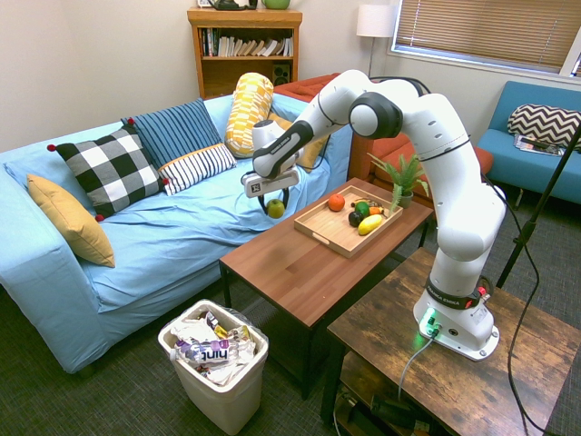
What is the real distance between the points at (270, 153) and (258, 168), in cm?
7.3
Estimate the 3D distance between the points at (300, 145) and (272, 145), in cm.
9.3
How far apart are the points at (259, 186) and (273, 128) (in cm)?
22.1
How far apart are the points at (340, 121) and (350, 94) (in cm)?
8.2
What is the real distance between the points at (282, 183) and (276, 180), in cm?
2.9
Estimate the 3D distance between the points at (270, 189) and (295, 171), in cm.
11.0
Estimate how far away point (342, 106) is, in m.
0.881
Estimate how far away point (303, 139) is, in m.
0.954
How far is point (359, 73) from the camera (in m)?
0.854
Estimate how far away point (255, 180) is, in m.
1.237
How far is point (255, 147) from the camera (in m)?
1.172
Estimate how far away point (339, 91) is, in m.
0.868
